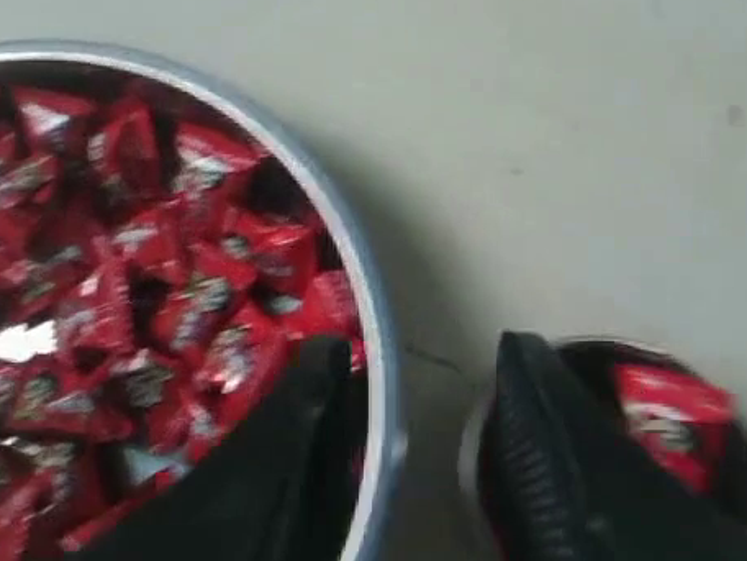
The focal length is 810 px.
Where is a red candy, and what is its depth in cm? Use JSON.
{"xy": [680, 415], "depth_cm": 18.4}
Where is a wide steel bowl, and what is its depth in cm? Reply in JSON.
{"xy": [67, 63], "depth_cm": 27.0}
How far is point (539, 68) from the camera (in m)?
0.303
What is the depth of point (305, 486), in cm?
8.2
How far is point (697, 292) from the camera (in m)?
0.271
